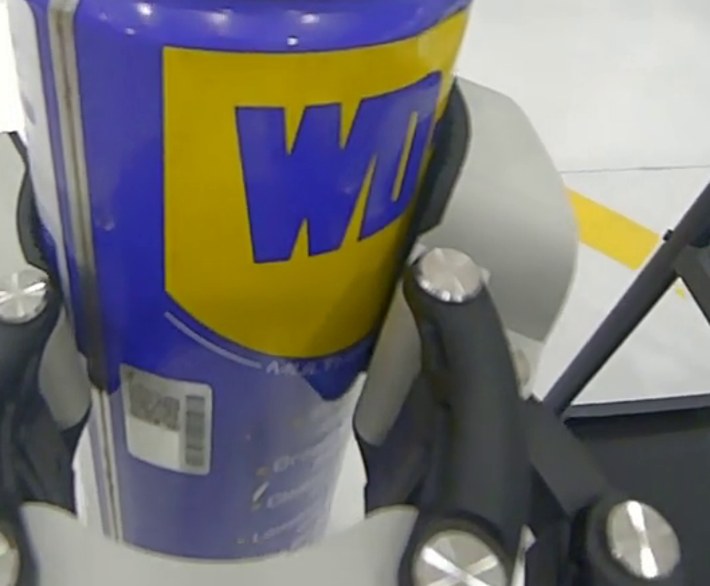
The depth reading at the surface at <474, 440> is 3 in.
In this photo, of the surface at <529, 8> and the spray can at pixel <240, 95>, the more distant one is the surface at <529, 8>.
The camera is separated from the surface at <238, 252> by 3 in.
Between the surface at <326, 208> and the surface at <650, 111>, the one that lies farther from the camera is the surface at <650, 111>.
